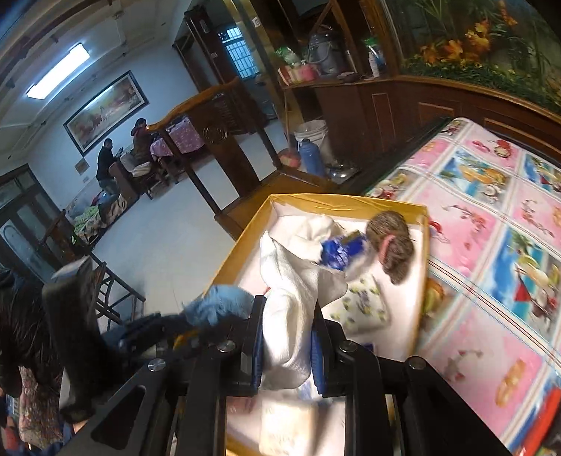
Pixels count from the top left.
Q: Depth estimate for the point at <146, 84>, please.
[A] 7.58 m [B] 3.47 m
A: B
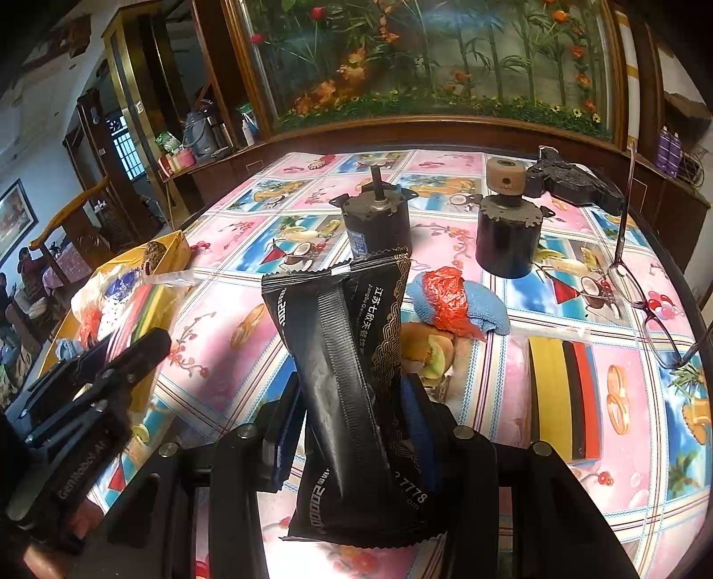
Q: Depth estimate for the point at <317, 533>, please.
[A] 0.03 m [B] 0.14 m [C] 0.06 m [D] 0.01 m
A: C
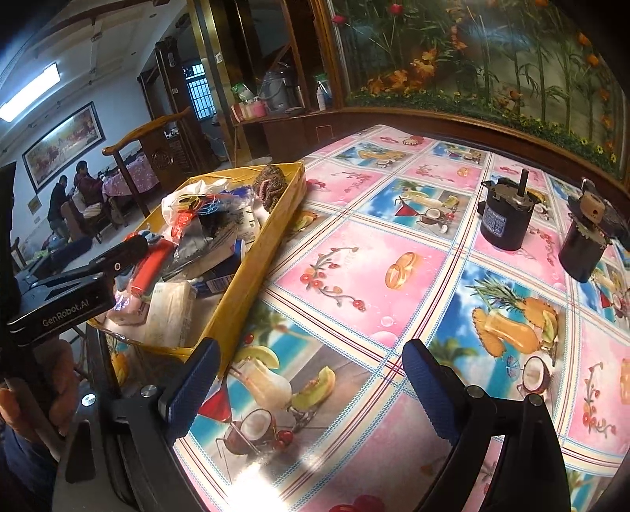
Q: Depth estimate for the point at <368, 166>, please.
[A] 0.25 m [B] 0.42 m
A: B
